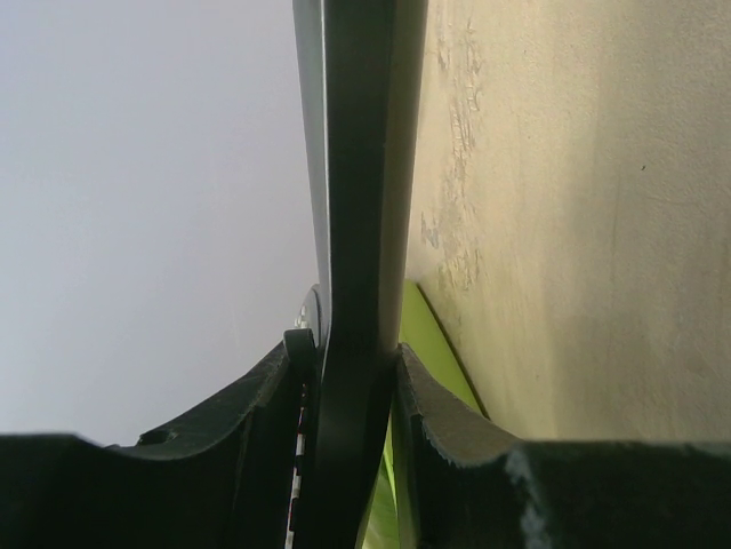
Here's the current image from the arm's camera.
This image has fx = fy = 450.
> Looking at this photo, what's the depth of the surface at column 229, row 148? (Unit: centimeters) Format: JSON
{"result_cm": 64.9}
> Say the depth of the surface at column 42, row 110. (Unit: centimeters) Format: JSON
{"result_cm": 61.3}
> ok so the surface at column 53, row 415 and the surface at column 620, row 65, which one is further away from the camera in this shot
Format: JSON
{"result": "surface at column 53, row 415"}
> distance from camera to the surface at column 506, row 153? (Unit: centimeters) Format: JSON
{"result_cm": 24.0}
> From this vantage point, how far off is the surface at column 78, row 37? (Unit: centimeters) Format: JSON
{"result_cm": 61.8}
